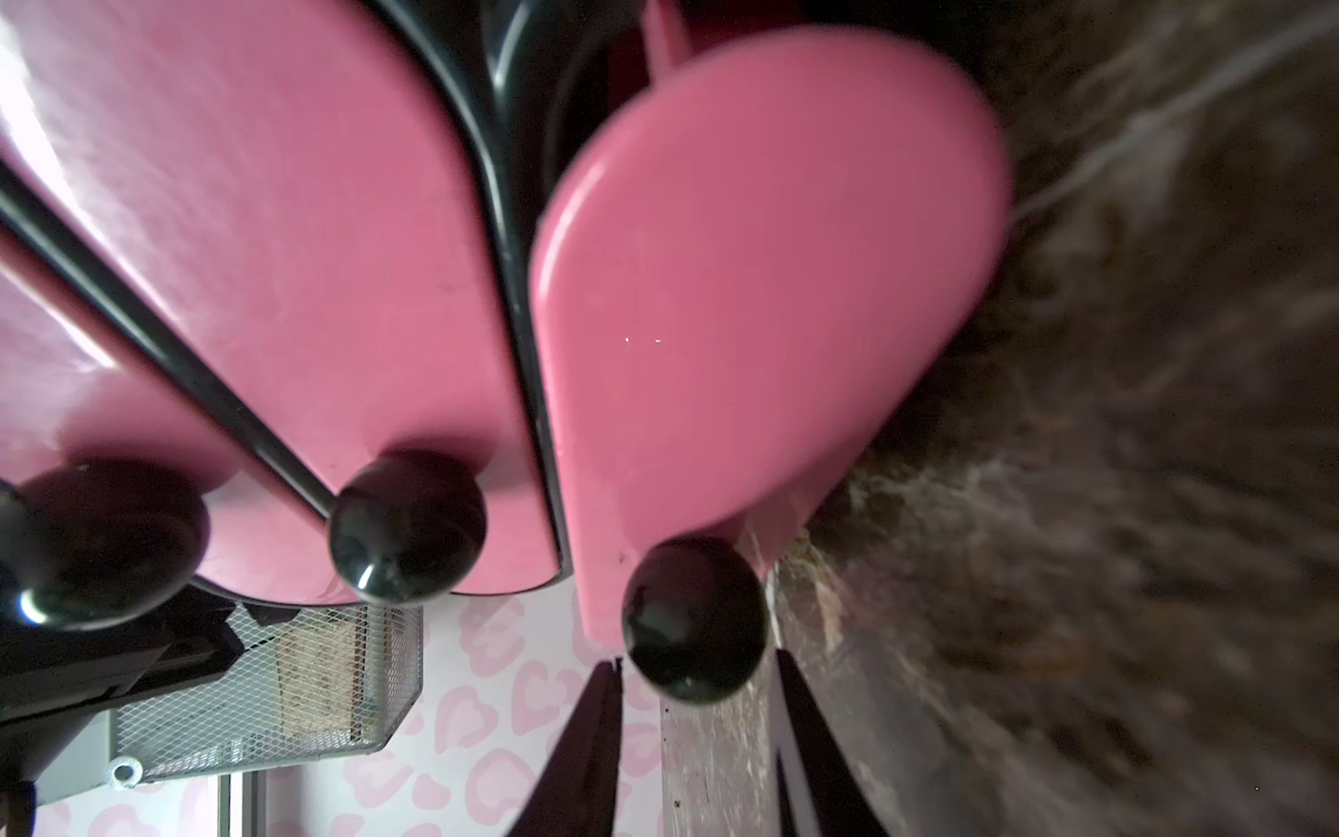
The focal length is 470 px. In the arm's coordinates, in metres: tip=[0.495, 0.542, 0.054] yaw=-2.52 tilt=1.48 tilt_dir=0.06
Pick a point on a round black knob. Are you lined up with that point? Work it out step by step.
Round black knob: at (694, 612)
Going straight down, the gripper lands at: (861, 684)
Error right in the image: about 0.011 m (measured parallel to the ground, though from here the point appears left of the landing spot)
Error up in the image: about 0.017 m
Image right, in the arm's axes = (cos(yaw), sin(yaw)) = (cos(-2.52), sin(-2.52)) = (-0.813, -0.582)
Image up, in the arm's axes = (-sin(yaw), cos(yaw)) = (0.582, -0.813)
Move = error right * image right + error up * image up = 0.011 * (-0.813, -0.582) + 0.017 * (0.582, -0.813) = (0.001, -0.020) m
New position = tip + move = (0.495, 0.542) + (0.001, -0.020) = (0.496, 0.522) m
Length of the move = sqrt(0.001^2 + (-0.020)^2) = 0.02002 m
Lined up (within 0.02 m)? 0.02002 >= 0.02, so no
